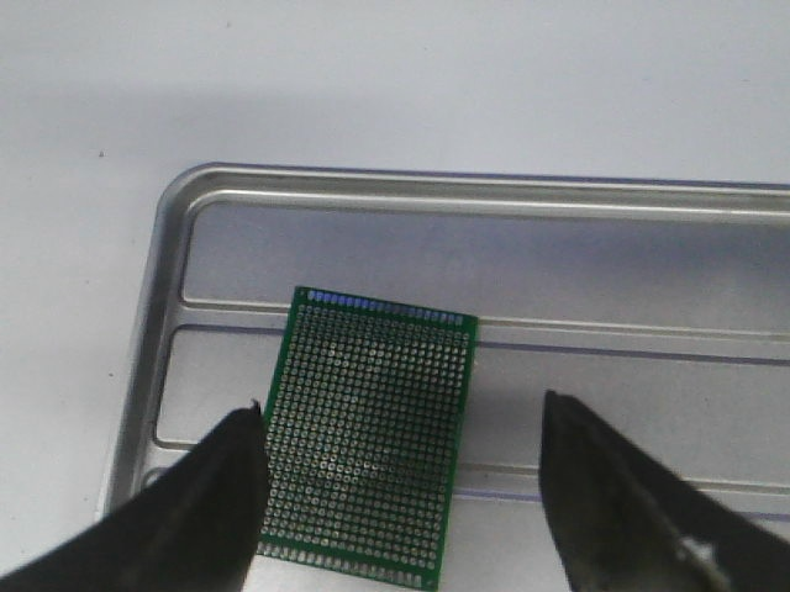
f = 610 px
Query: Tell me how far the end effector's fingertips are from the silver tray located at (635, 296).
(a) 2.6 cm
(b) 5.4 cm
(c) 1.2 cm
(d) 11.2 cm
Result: (d) 11.2 cm
